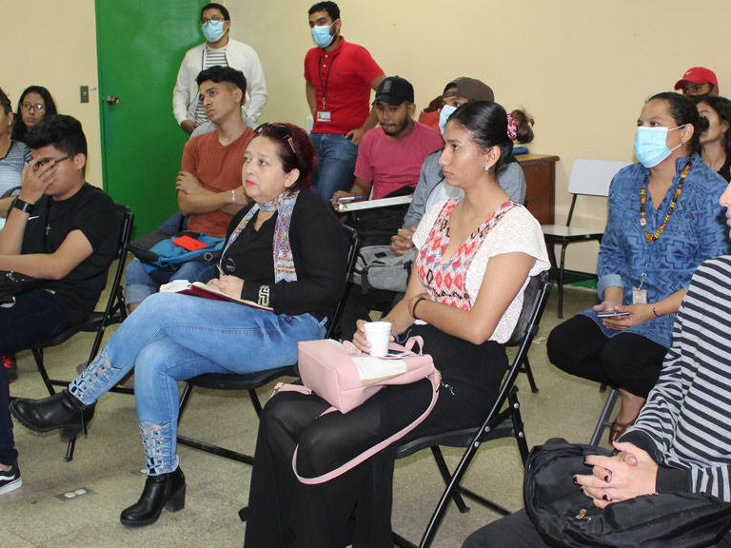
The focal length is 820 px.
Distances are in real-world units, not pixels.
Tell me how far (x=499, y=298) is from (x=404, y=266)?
4.01ft

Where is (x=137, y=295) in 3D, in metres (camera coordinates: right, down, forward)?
(-1.05, 0.10, 3.84)

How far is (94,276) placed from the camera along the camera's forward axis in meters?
3.33

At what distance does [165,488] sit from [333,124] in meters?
3.95

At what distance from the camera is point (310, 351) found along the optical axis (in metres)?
2.24

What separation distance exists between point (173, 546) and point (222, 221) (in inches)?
75.2

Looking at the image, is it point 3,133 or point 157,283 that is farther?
point 3,133

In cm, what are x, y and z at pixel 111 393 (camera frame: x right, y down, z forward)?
(-122, 58, 401)

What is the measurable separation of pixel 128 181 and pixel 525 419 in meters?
5.06

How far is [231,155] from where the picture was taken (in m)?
4.20

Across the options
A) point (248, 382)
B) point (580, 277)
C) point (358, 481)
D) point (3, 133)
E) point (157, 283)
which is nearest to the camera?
point (358, 481)

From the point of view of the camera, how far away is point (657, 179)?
9.74ft

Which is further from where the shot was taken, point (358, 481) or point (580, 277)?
point (580, 277)

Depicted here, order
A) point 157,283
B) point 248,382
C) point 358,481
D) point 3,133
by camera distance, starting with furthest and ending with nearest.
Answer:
point 3,133 > point 157,283 > point 248,382 > point 358,481

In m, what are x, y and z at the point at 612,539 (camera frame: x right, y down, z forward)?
(0.44, 0.47, 1.43)

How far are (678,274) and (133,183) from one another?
5.76 m

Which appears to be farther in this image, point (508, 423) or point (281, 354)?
point (281, 354)

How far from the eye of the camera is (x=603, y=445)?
10.7 feet

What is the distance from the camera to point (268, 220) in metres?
2.98

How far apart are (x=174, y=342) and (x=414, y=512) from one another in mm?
1000

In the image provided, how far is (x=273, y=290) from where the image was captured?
110 inches

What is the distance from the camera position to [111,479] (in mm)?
3111

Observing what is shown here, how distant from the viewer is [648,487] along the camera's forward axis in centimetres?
156
